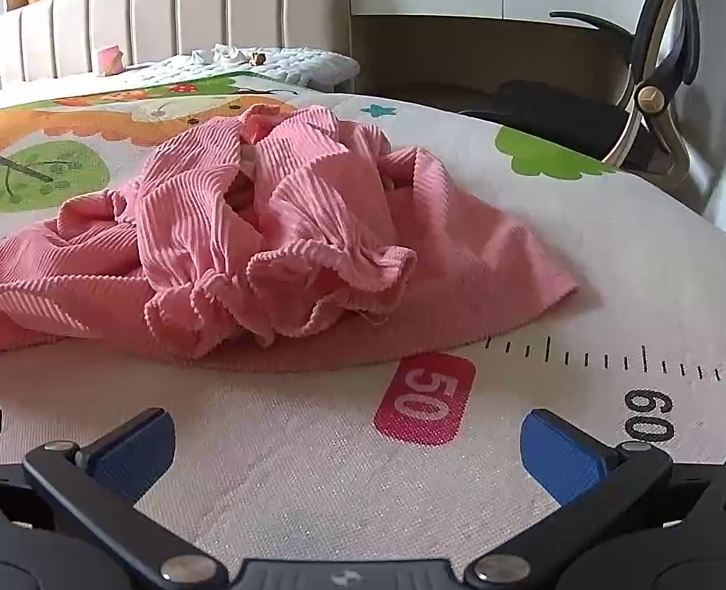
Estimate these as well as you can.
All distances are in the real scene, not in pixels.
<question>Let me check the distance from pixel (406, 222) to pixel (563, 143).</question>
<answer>Estimated: 79.9 centimetres.</answer>
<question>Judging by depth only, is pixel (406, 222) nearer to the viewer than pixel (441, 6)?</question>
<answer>yep</answer>
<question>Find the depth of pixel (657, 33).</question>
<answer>That's 76.5 centimetres.</answer>
